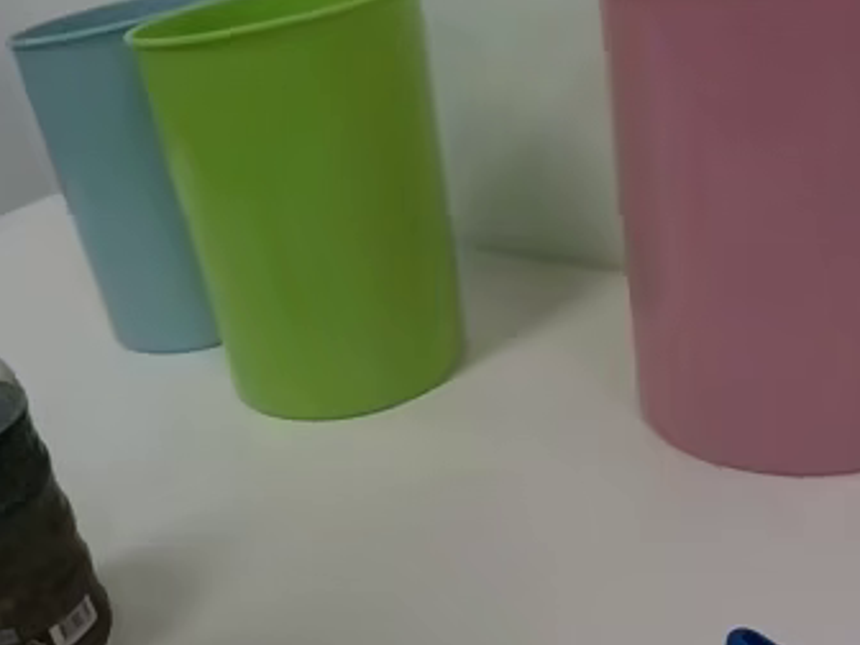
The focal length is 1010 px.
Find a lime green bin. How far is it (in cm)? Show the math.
Pixel: (308, 170)
Opposite edges: (191, 220), (441, 180)
Apparent size = sqrt((441 - 191)^2 + (220 - 180)^2) = 253 px
Physical size ≈ 14.1 cm
Depth = focal length * physical size / apparent size = 1010 * 14.1 / 253 = 56.3 cm
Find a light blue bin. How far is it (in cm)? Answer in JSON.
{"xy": [85, 98], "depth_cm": 62.6}
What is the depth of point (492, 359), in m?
0.61
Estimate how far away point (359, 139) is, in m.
0.51
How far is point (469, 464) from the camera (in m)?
0.52
